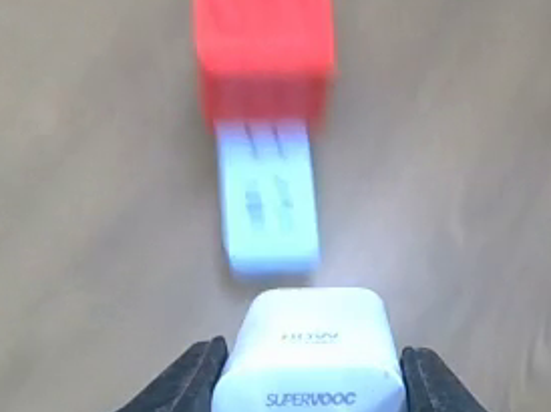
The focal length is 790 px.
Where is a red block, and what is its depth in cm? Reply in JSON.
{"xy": [264, 17], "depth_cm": 34.9}
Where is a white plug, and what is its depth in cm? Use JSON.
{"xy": [308, 402], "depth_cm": 12.3}
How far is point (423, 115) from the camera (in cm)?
44.3
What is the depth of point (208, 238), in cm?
40.1
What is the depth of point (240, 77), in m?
0.34
